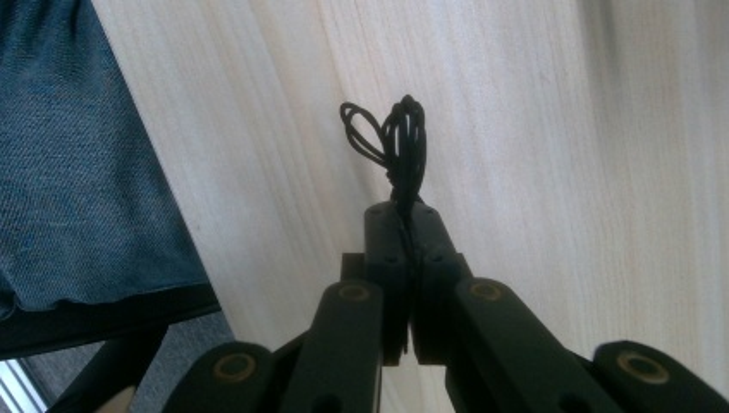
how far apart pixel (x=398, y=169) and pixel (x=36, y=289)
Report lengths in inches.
8.1
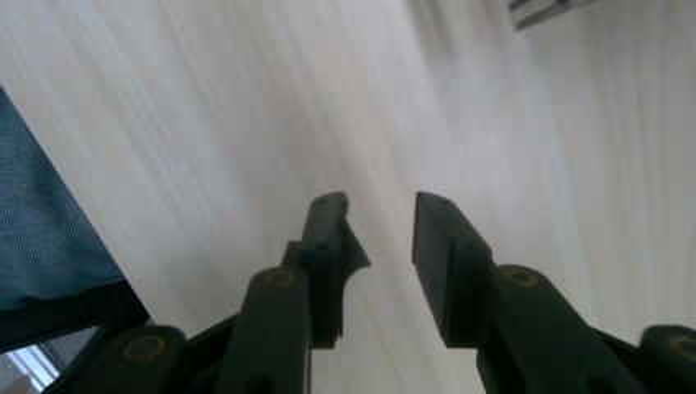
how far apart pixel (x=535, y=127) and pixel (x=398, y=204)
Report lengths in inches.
2.6
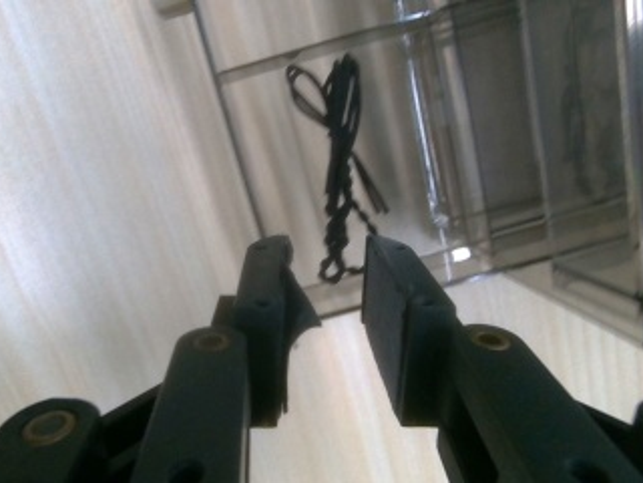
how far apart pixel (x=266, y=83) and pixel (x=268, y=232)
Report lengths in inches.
2.3
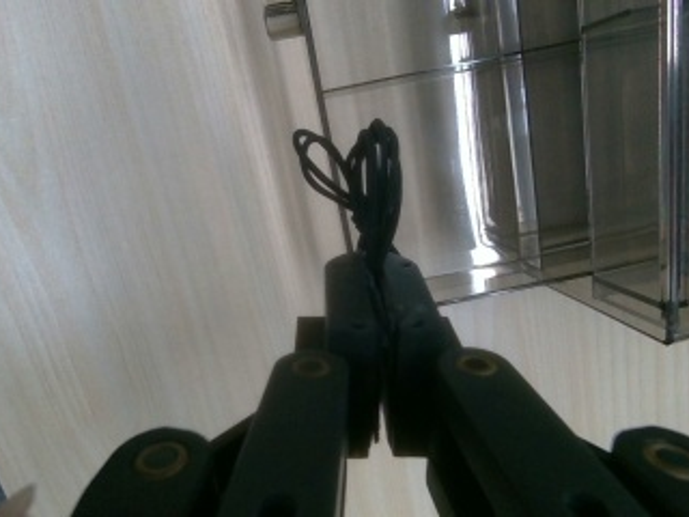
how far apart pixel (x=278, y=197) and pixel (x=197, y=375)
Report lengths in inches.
3.6
